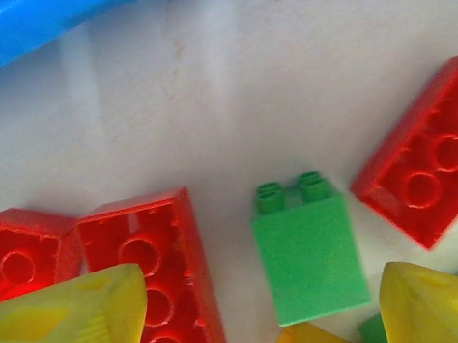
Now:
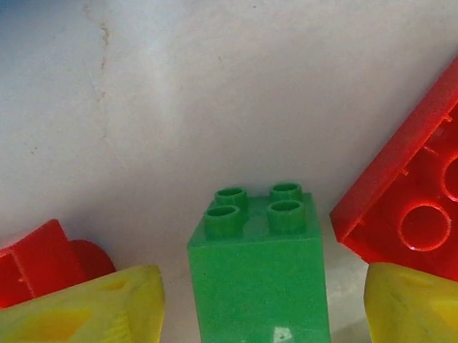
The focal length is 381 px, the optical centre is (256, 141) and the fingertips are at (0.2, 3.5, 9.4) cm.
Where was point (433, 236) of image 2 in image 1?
[427, 197]
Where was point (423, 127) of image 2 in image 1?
[416, 118]
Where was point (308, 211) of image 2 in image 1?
[331, 185]
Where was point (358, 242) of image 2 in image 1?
[374, 200]
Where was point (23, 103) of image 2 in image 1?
[110, 102]
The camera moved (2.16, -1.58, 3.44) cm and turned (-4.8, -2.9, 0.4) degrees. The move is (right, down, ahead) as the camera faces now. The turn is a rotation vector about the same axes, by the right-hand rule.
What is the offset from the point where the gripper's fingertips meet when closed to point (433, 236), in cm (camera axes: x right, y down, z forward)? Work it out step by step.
Same point in image 1: (427, 197)
Lens distortion: small
With the camera's turn undone = (427, 197) rotated by (4.8, 2.9, -0.4) degrees = (449, 164)
Disparity in y = 164 - 236 = -72 px
Pixels from centre = 164 - 141 = 23 px
Depth = (focal length * move down - pixels from centre * move ahead) / disparity = (381 * (-1.58) - 23 * 3.44) / (-72) = (-601.98 - 79.12) / (-72) = -681.1 / (-72) = 9.5 cm
Right of the camera = (x - centre x) * depth / focal length = (433 - 256) * 9.5 / 381 = 4.4 cm
Down from the camera = (y - centre y) * depth / focal length = (236 - 141) * 9.5 / 381 = 2.4 cm
From the fingertips = (right, down, depth) - fingertips = (4.4, 2.4, 9.5) - (0.2, 3.5, 9.4) = (4.2, -1.1, 0.1) cm
Between the fingers? maybe
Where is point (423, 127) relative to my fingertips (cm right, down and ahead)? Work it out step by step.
Same point in image 1: (416, 118)
Lens distortion: small
With the camera's turn undone = (416, 118) rotated by (4.8, 2.9, -0.4) degrees = (440, 84)
Disparity in y = 84 - 127 = -43 px
Pixels from centre = 84 - 141 = -57 px
Depth = (focal length * move down - pixels from centre * move ahead) / disparity = (381 * (-1.58) - (-57) * 3.44) / (-43) = (-601.98 - (-196.08)) / (-43) = -405.9 / (-43) = 9.4 cm
Right of the camera = (x - centre x) * depth / focal length = (423 - 256) * 9.4 / 381 = 4.1 cm
Down from the camera = (y - centre y) * depth / focal length = (127 - 141) * 9.4 / 381 = -0.3 cm
From the fingertips = (right, down, depth) - fingertips = (4.1, -0.3, 9.4) - (0.2, 3.5, 9.4) = (3.9, -3.8, 0.0) cm
Between the fingers? no
